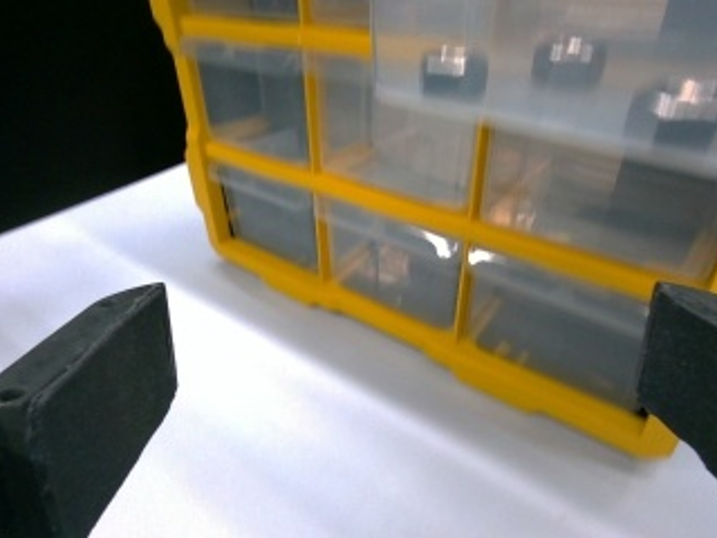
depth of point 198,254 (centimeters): 49
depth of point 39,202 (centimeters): 128
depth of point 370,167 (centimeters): 31
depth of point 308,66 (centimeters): 30
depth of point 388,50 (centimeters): 16
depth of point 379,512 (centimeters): 26
